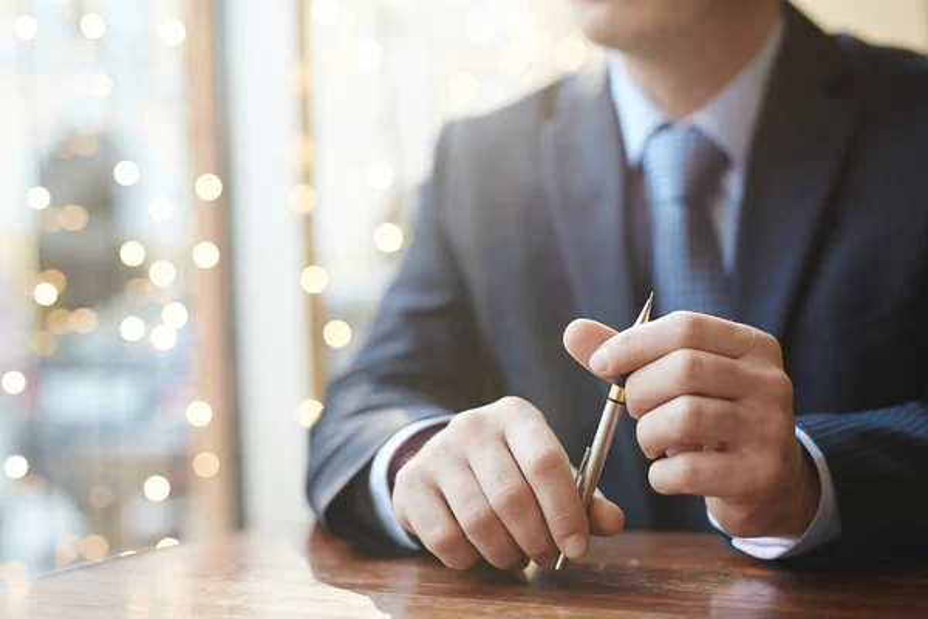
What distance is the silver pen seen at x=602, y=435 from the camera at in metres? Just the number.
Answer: 0.733
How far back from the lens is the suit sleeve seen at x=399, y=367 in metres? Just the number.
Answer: 1.046
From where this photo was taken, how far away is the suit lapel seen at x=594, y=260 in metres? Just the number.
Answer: 1.050
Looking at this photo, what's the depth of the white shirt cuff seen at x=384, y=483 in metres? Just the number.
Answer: 0.855
